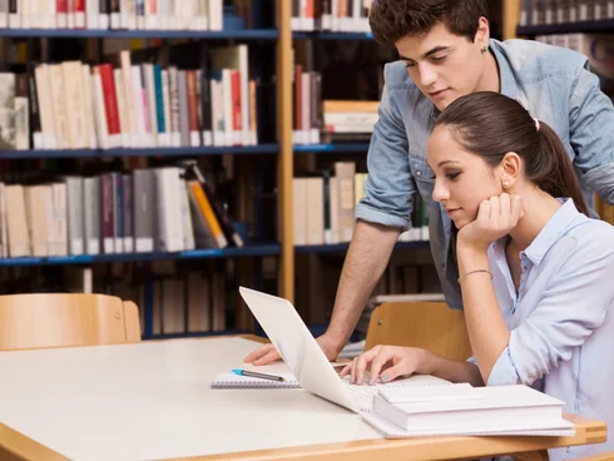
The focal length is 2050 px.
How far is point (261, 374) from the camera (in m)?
4.195
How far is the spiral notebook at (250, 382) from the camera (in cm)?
404.4
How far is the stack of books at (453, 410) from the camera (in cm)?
314.8
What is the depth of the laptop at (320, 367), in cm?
367.9
